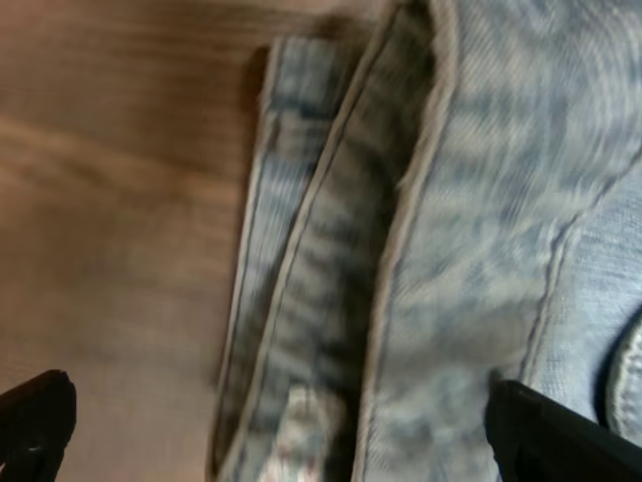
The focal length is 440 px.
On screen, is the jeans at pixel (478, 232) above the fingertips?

Yes.

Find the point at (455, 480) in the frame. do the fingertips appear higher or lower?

Higher.

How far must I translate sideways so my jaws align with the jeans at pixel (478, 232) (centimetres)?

Right: 6.5 cm.

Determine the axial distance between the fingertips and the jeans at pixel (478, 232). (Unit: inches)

About 2.4 in.

